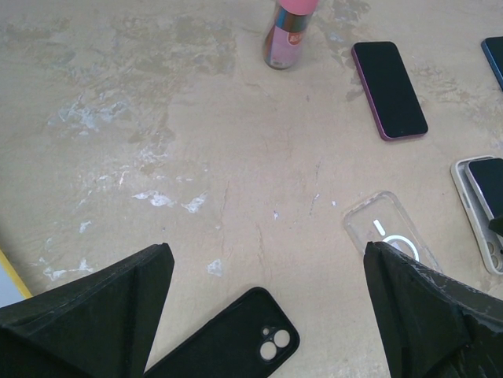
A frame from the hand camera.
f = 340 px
Suppose the phone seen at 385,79 gets flicked horizontally so it crosses the whole picture before leaving. Does it go left or right? Answer: left
If the phone and the small pink bottle seen at 283,38 were accidentally swapped, on which side of the phone would the small pink bottle seen at 283,38 then be, right or left? Answer: right
